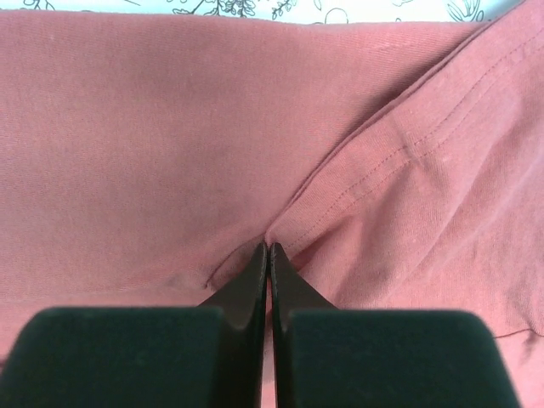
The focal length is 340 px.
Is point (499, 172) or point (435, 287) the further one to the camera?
point (435, 287)

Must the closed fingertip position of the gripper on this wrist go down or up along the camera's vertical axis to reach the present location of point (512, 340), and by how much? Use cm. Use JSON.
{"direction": "down", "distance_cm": 5.8}

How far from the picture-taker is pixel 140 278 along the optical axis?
0.145 m

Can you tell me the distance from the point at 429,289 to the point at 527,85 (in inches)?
4.06

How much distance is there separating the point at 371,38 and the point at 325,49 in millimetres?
17

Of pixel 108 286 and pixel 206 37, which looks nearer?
pixel 206 37

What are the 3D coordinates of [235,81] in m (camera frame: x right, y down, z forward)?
(-0.013, -0.046, 0.120)

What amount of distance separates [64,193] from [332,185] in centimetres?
10.6

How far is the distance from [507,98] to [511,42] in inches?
0.80

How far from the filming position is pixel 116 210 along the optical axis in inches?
5.31

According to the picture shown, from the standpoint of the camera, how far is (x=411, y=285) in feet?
0.561

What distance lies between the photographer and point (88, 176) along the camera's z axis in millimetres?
128

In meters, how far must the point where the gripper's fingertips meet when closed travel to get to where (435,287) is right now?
0.093

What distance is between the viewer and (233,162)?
0.134 m

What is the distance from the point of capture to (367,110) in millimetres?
132

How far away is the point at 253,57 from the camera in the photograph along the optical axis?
11.7 cm

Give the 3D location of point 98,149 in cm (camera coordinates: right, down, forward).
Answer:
(-6.5, -2.2, 12.5)

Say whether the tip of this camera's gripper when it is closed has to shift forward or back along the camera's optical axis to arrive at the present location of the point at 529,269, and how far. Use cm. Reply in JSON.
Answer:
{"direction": "forward", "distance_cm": 2.4}

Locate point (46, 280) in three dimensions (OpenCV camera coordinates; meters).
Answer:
(-0.095, 0.030, 0.139)

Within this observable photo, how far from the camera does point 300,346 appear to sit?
0.104ft

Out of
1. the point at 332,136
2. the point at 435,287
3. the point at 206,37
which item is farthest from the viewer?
the point at 435,287

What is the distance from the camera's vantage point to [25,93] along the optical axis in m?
0.113

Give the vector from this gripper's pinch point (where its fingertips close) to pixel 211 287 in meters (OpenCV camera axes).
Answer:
(-0.026, 0.017, 0.000)

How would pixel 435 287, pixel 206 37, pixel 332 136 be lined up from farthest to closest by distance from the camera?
pixel 435 287 > pixel 332 136 > pixel 206 37

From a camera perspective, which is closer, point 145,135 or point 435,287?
point 145,135

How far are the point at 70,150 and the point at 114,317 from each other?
0.368 ft

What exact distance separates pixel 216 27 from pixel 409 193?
3.74 inches
